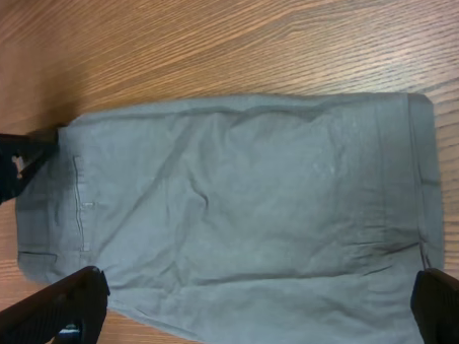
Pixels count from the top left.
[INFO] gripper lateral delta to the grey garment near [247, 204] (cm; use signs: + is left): +1.4
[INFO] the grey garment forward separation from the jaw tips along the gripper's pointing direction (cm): 23.4
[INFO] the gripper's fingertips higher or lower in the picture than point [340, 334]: higher
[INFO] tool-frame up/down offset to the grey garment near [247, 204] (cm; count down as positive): +11.6
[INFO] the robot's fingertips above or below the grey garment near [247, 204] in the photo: below
